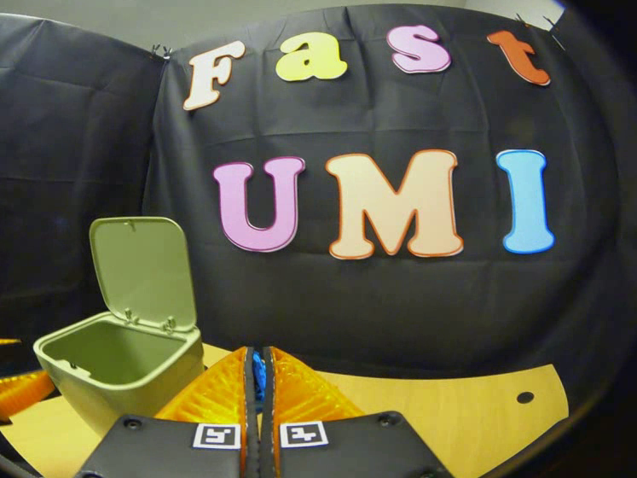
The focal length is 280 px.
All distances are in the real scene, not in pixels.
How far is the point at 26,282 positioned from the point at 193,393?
39.53 inches

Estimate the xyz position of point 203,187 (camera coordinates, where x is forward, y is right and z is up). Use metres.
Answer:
(0.900, -0.391, 0.209)

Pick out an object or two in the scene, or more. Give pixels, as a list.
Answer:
- bin [123, 375]
- blue paper [259, 372]

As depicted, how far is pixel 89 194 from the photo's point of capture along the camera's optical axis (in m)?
0.730

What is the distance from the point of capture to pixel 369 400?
0.561 meters

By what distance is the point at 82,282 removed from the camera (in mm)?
699

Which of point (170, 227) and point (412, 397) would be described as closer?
point (170, 227)

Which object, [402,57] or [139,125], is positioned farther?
[139,125]

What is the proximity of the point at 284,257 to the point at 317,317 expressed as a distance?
223 mm

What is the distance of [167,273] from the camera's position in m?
0.343

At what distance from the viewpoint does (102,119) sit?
74.6 centimetres

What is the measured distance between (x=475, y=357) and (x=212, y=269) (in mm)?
915

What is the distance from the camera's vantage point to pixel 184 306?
35.4 cm

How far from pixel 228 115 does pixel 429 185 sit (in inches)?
27.63

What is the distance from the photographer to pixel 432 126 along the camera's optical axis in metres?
0.670

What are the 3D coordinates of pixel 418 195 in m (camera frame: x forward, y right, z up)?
(0.695, 0.265, 0.128)

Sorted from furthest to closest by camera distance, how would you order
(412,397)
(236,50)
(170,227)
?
(236,50) → (412,397) → (170,227)

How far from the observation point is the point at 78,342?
27.4 cm
